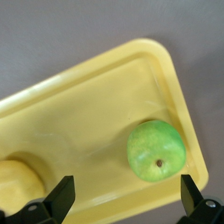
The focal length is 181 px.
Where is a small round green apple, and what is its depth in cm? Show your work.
Position in the image: (156, 150)
Edges: (141, 123), (168, 177)
Span in the image = √((168 − 141)² + (177 − 123)²) = 60 px
Actual span ≈ 8.1 cm
Depth = focal length × actual span / span in the image = 181 × 8.1 / 60 = 24.4 cm
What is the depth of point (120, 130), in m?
0.278
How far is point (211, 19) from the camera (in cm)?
22.7
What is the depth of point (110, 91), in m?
0.253
